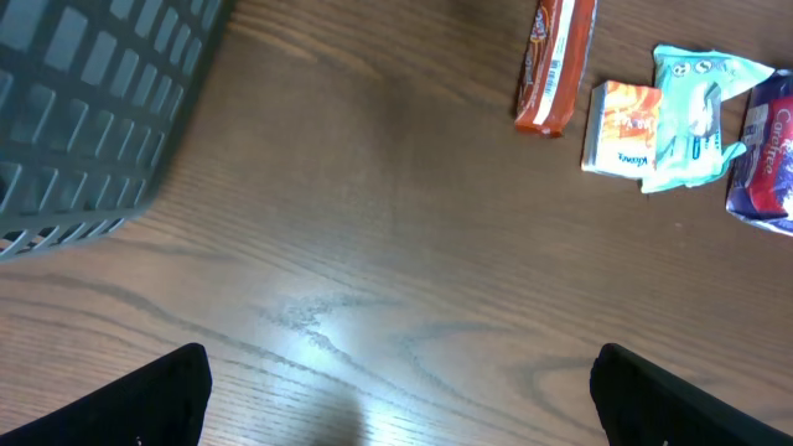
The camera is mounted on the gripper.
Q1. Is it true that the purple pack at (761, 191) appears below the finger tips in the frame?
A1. No.

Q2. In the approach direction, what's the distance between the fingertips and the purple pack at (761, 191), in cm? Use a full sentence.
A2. Measured along the approach axis, the fingertips are short of the purple pack at (761, 191) by 23.4 cm.

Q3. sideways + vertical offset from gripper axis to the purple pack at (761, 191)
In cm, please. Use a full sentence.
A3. In the gripper frame, pointing the fingers straight at the purple pack at (761, 191) calls for a shift of 29.5 cm right and 4.7 cm down.

